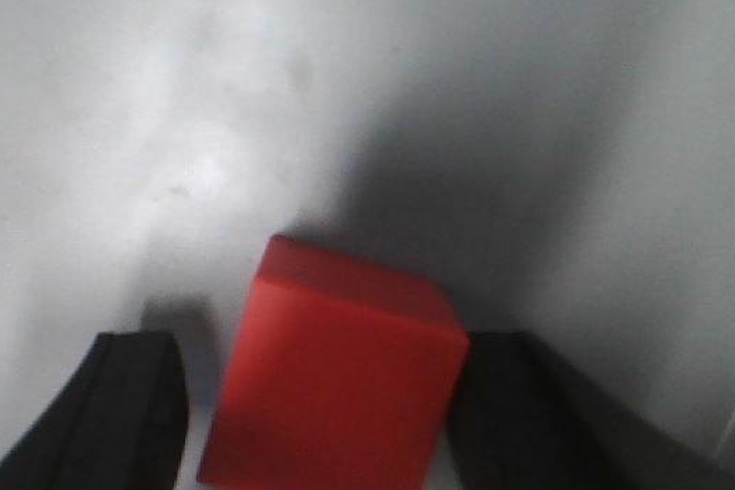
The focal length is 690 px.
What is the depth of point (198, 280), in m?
0.149
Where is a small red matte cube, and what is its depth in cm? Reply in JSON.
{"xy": [352, 346], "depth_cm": 10.6}
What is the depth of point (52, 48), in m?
0.144
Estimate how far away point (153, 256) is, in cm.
14.9
